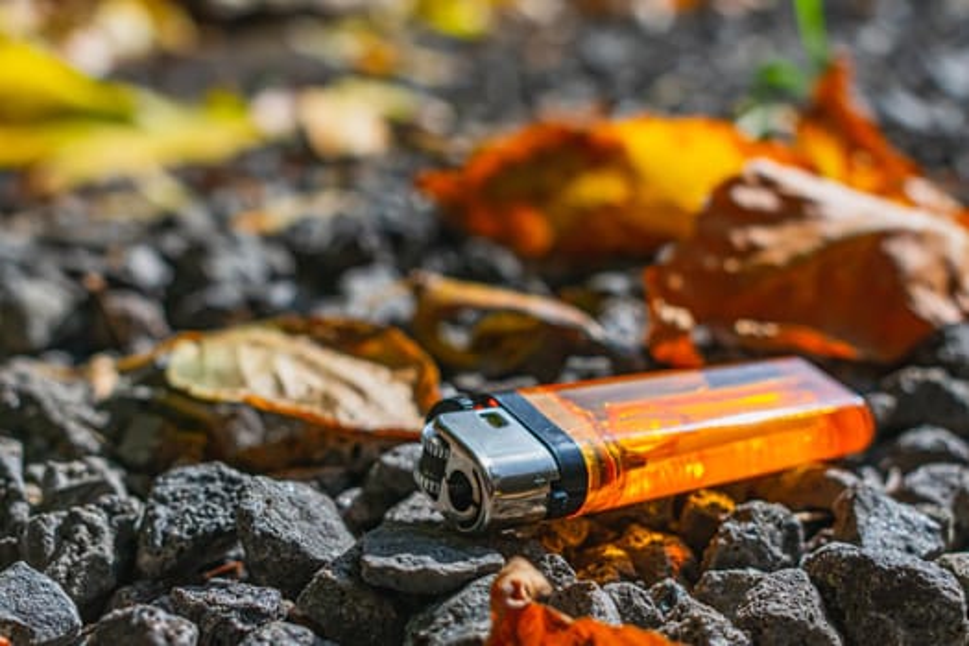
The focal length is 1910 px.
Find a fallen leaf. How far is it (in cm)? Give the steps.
Position in the image: (593, 183)
Edges: (423, 191), (792, 157)
Size in the image = sqrt((792 - 423)^2 + (191 - 157)^2) = 371 px
True size: about 8.6 cm
Depth = focal length * true size / size in the image = 1910 * 8.6 / 371 = 44.3 cm
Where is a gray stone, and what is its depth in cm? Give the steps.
Position in the image: (423, 558)
Edges: (362, 556), (502, 562)
Size in the image = sqrt((502 - 362)^2 + (562 - 556)^2) = 140 px
True size: about 2.1 cm
Depth = focal length * true size / size in the image = 1910 * 2.1 / 140 = 28.6 cm
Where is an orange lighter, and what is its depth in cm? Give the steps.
Position in the image: (630, 440)
Edges: (416, 473), (862, 406)
Size in the image = sqrt((862 - 416)^2 + (473 - 406)^2) = 451 px
True size: about 7.4 cm
Depth = focal length * true size / size in the image = 1910 * 7.4 / 451 = 31.3 cm
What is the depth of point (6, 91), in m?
0.562
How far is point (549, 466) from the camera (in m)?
0.296
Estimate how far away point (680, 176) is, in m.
0.435
